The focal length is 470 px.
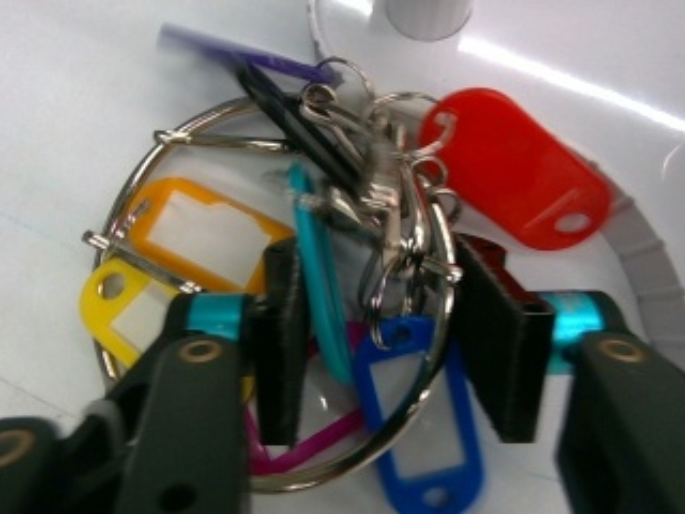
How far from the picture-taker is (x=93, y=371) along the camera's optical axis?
0.11 metres

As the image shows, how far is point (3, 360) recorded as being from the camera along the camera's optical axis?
114 millimetres

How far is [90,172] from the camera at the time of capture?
0.12 m

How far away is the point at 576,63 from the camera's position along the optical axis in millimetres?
105

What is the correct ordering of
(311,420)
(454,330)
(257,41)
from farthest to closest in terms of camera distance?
1. (257,41)
2. (311,420)
3. (454,330)

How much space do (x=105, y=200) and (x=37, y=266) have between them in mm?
24

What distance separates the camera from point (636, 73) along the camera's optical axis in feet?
0.34

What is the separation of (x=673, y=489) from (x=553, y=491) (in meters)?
0.07

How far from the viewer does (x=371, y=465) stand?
10.5 cm

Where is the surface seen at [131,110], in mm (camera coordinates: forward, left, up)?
(126, 58, 40)

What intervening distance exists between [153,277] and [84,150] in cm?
4.6

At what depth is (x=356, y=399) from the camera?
107 millimetres

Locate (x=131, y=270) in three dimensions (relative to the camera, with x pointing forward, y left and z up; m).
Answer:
(0.109, 0.050, -0.003)

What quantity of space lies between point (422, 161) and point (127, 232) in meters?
0.07

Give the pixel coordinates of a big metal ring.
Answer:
(144,161)

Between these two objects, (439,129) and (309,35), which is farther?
(309,35)

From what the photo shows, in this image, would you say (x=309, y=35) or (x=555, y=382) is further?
(x=309, y=35)

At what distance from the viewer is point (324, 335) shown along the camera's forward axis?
0.273ft

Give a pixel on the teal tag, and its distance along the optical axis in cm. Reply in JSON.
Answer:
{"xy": [317, 279], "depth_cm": 8.3}
